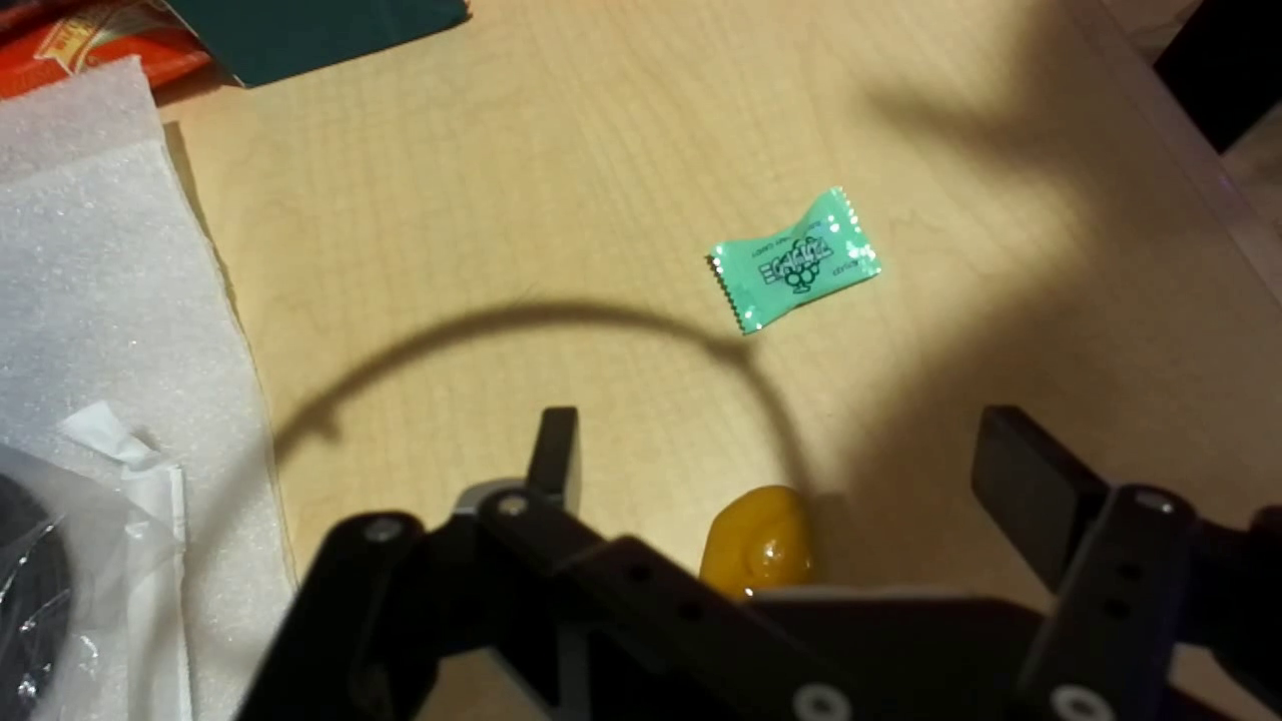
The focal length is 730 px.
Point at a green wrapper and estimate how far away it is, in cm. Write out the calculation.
Position in the image: (795, 262)
Endpoints: (725, 294), (861, 228)
Apparent size = sqrt((861 - 725)^2 + (294 - 228)^2) = 151 px
Real size ≈ 5.7 cm
Depth = focal length * real size / apparent size = 730 * 5.7 / 151 = 27.6 cm
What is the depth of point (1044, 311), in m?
0.269
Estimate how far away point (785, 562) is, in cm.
24.2
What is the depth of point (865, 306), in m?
0.276
